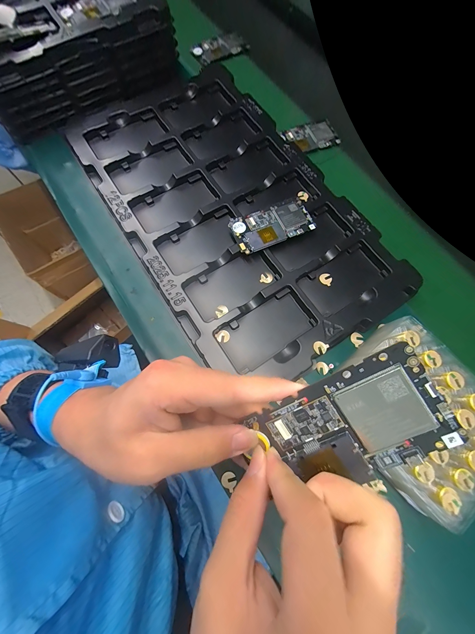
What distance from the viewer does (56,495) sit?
193mm

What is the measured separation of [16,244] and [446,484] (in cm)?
138.3

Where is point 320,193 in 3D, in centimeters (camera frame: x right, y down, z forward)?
(13.9, -20.6, 41.6)

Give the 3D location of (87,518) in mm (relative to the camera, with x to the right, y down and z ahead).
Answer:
(-123, 165, 204)

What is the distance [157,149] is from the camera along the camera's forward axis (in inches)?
17.27

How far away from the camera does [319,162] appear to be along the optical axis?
0.48 meters

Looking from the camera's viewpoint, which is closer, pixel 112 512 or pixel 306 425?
pixel 306 425

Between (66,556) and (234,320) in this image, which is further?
(234,320)

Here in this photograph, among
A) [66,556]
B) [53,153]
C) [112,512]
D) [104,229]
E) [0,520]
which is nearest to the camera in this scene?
[0,520]

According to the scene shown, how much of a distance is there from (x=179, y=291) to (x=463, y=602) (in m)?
0.49

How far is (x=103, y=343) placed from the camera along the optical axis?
0.802 ft

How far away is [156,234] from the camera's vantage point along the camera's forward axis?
374mm

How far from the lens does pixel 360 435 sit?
15.0cm

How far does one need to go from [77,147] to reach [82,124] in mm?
51

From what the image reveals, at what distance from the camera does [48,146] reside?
444 millimetres

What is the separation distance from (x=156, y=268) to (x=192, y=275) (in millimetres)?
53

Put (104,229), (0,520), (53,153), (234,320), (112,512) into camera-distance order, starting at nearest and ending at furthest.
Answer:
(0,520), (112,512), (234,320), (104,229), (53,153)

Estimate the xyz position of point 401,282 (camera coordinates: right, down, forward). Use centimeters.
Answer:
(24.0, -5.0, 36.3)

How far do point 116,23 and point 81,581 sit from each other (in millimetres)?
718

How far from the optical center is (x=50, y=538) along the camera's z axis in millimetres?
176

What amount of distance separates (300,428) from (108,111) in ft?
1.93

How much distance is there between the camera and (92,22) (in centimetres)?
40.3

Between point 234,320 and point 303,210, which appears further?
point 303,210
